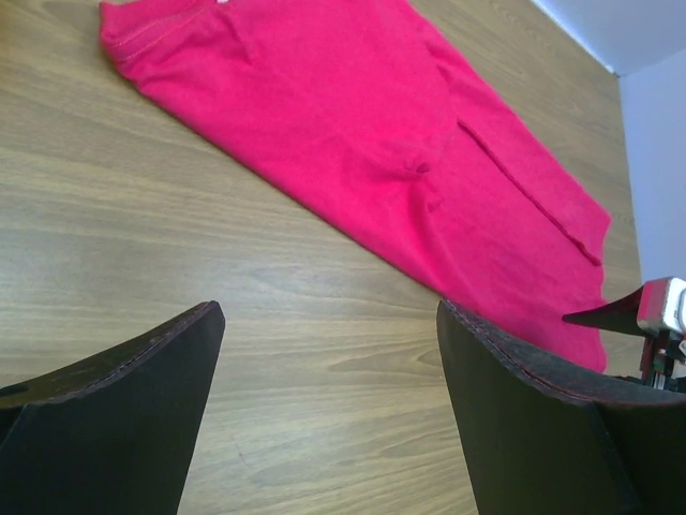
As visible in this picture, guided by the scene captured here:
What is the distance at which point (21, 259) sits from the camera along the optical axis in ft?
0.702

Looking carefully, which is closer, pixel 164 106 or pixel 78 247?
pixel 78 247

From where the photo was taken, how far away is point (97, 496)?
3.07 inches

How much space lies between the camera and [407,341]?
371mm

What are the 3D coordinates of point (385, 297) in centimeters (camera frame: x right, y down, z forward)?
(3.4, 2.9, 36.2)

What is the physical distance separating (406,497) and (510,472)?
0.301 metres

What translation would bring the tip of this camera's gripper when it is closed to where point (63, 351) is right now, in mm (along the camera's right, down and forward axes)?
(-143, 30, 70)

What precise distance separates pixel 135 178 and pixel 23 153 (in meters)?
0.055

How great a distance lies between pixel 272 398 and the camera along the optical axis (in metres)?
0.288

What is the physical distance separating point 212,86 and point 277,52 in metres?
0.065

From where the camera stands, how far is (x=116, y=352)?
97 mm

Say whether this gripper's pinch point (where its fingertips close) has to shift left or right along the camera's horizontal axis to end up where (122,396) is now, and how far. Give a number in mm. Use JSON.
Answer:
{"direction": "left", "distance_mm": 40}

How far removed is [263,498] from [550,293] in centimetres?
41.5

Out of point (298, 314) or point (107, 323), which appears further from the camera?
point (298, 314)

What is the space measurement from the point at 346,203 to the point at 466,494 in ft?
0.966

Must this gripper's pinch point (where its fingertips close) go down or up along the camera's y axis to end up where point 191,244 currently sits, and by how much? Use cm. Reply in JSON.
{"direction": "up", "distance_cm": 2.9}

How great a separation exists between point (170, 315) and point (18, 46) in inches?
6.60

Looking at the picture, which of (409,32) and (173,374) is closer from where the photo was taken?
(173,374)

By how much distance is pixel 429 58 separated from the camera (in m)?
0.423

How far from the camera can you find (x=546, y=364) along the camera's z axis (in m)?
0.088

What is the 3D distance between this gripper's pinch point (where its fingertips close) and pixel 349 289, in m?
0.191

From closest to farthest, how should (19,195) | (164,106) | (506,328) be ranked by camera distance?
(19,195) → (164,106) → (506,328)

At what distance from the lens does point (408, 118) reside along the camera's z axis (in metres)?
0.397

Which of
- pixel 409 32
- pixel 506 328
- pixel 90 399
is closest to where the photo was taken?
pixel 90 399

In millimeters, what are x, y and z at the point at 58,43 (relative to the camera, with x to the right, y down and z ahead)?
(-164, -126, 237)

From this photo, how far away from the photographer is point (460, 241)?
423 millimetres

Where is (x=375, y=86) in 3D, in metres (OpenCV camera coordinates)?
(0.027, -0.160, 0.378)
